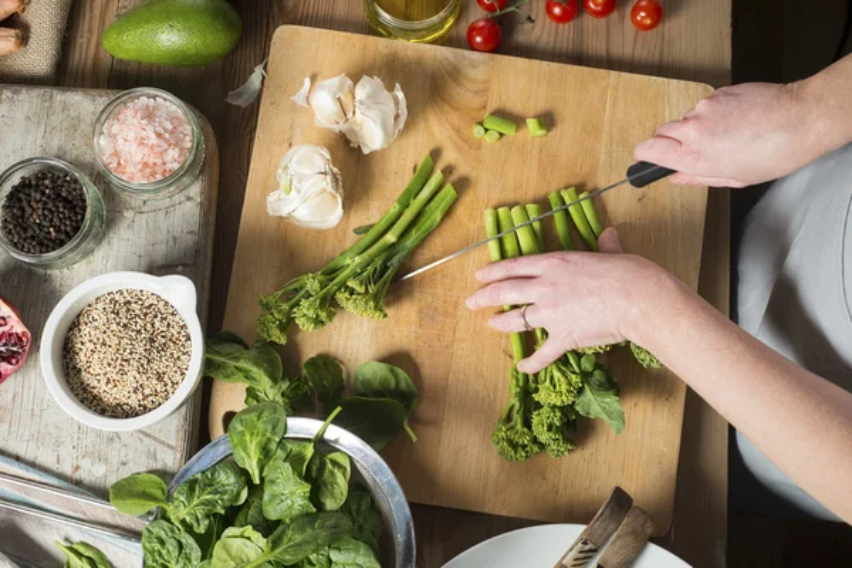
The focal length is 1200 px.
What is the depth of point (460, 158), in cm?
98.6
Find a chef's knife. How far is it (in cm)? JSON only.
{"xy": [632, 176], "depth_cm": 93.5}
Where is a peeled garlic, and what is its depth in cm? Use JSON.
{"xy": [358, 110], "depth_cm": 94.9}
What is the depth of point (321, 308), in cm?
93.2
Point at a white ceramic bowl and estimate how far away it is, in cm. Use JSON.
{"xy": [80, 301], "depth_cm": 91.4}
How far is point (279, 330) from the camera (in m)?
0.931
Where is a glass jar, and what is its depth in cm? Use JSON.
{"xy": [175, 176], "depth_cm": 94.4}
